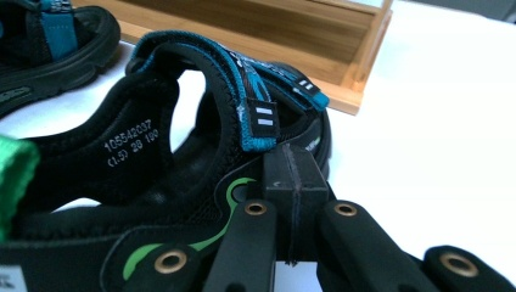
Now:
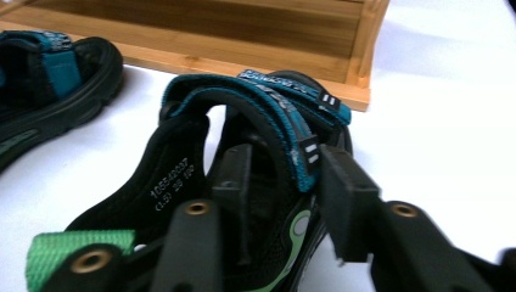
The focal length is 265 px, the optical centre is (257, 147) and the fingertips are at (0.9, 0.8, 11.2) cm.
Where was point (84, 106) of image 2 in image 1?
[79, 70]
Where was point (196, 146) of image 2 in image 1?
[164, 112]
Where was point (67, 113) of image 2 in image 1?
[61, 75]
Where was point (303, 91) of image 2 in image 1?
[281, 74]
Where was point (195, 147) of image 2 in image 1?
[162, 113]
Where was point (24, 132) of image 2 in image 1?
[16, 88]
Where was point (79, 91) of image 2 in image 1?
[75, 55]
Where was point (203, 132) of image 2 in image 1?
[171, 97]
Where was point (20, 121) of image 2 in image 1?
[12, 77]
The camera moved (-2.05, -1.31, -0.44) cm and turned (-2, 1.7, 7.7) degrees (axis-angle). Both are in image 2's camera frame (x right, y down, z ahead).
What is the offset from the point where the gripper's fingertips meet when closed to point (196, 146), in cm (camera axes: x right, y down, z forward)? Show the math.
Match in image 1: (164, 112)
Lens distortion: small
With the camera's turn undone = (164, 112) rotated by (2, -1.7, -7.7) degrees = (150, 116)
Disparity in x = 150 - 196 = -46 px
Pixels from centre = 150 - 257 = -107 px
Depth = (focal length * move right - pixels from centre * move ahead) / disparity = (265 * (-2.05) - (-107) * (-0.44)) / (-46) = (-543.25 - 47.08) / (-46) = -590.33 / (-46) = 12.8 cm
Right of the camera = (x - centre x) * depth / focal length = (196 - 257) * 12.8 / 265 = -2.9 cm
Down from the camera = (y - centre y) * depth / focal length = (146 - 147) * 12.8 / 265 = 0.0 cm
Offset = (right, down, depth) - fingertips = (-2.9, 0.0, 12.8) - (0.9, 0.8, 11.2) = (-3.8, -0.8, 1.6) cm
Between the fingers? no
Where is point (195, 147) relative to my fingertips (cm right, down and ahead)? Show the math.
Match in image 1: (162, 113)
Lens distortion: small
With the camera's turn undone = (162, 113) rotated by (2, -1.7, -7.7) degrees = (148, 117)
Disparity in x = 148 - 195 = -47 px
Pixels from centre = 148 - 257 = -109 px
Depth = (focal length * move right - pixels from centre * move ahead) / disparity = (265 * (-2.05) - (-109) * (-0.44)) / (-47) = (-543.25 - 47.96) / (-47) = -591.21 / (-47) = 12.6 cm
Right of the camera = (x - centre x) * depth / focal length = (195 - 257) * 12.6 / 265 = -2.9 cm
Down from the camera = (y - centre y) * depth / focal length = (147 - 147) * 12.6 / 265 = 0.0 cm
Offset = (right, down, depth) - fingertips = (-2.9, 0.0, 12.6) - (0.9, 0.8, 11.2) = (-3.8, -0.8, 1.4) cm
Between the fingers? no
